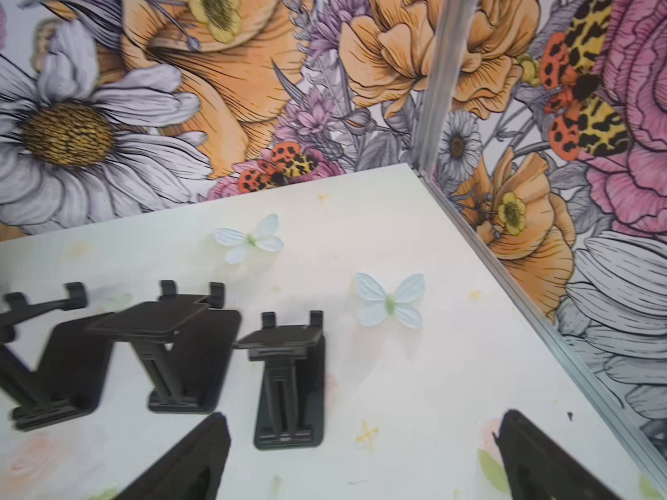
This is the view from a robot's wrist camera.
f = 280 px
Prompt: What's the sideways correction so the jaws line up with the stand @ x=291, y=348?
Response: Left by 6.3 centimeters.

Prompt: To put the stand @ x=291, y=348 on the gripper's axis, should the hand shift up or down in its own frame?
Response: Down.

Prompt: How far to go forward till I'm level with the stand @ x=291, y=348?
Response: 11.9 centimeters.

